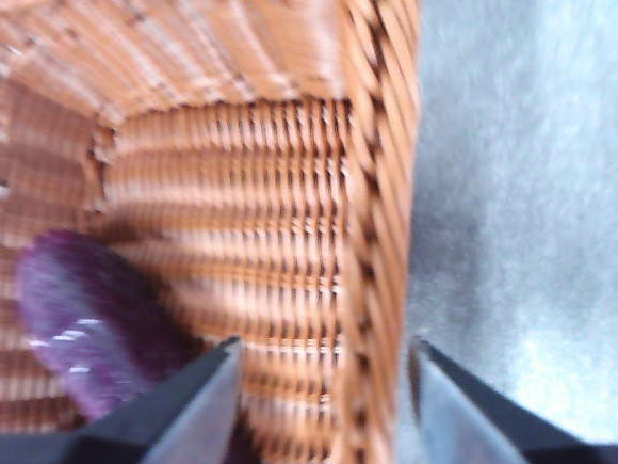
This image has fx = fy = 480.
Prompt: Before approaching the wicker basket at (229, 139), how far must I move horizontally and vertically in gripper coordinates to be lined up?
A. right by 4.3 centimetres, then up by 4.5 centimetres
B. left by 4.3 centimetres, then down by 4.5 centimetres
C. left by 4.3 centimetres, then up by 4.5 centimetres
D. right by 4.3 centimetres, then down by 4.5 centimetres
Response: C

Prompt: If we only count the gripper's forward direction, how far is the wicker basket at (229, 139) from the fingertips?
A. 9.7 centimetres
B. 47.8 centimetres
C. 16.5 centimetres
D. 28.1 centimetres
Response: A

